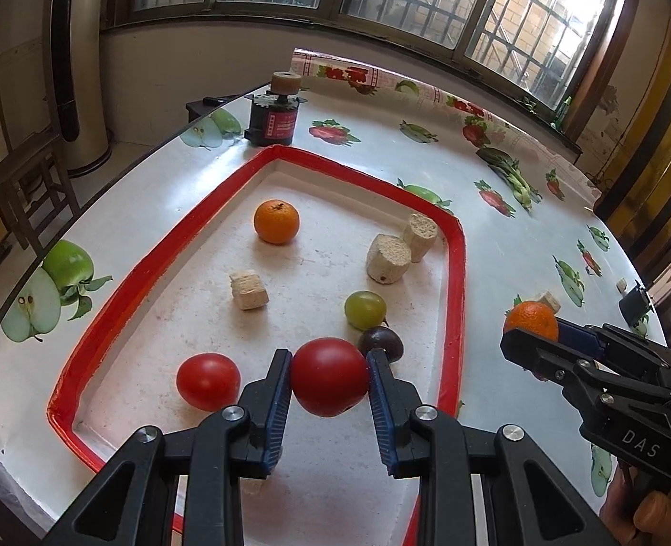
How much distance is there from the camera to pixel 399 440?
7.1 centimetres

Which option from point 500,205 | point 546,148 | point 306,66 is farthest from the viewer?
point 546,148

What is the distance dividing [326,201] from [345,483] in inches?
9.23

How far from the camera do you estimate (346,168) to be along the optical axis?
0.27 meters

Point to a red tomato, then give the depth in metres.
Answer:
(328,383), 0.103 metres

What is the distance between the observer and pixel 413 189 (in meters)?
0.34

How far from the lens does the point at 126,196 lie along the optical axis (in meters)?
0.20

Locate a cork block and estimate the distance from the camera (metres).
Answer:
(252, 486), 0.119 metres

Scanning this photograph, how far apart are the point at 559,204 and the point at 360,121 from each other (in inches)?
19.79

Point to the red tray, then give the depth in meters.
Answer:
(457,273), 0.230 meters

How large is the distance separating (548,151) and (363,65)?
0.48m

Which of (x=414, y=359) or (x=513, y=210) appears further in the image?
(x=513, y=210)

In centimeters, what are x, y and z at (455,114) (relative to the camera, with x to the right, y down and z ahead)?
(26.0, -34.2, 53.1)

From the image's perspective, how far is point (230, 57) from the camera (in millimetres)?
1085

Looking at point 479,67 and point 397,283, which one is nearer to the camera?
point 397,283

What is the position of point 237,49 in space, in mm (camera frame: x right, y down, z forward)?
(-457, -1076, 1055)

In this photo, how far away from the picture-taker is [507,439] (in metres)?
0.06

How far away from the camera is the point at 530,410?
0.19m

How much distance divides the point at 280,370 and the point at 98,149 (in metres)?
2.00

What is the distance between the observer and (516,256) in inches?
12.55
